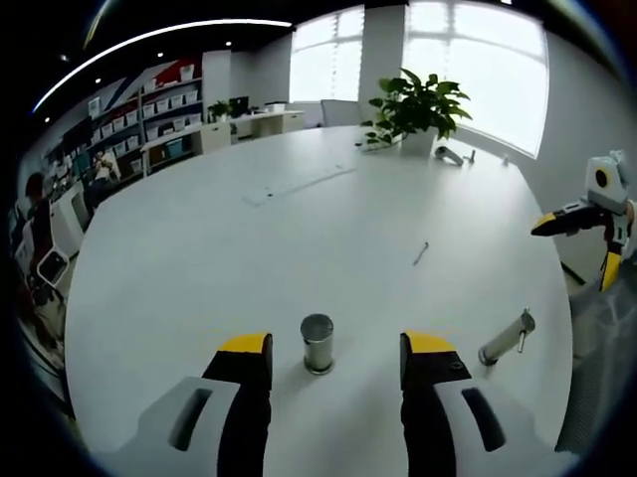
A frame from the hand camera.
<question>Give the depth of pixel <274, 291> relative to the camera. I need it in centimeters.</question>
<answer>21.0</answer>
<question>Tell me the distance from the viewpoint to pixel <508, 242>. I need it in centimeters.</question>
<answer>30.1</answer>
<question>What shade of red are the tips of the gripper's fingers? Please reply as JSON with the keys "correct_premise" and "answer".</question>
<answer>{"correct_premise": false, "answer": "The fingertips are yellow, not red."}</answer>
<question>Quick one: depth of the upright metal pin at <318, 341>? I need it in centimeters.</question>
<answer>10.9</answer>
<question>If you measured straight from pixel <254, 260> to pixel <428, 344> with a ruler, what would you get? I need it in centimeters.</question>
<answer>21.2</answer>
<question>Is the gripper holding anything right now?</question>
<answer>No, its jaws are open and empty.</answer>
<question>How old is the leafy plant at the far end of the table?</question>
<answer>Can't tell from the photo.</answer>
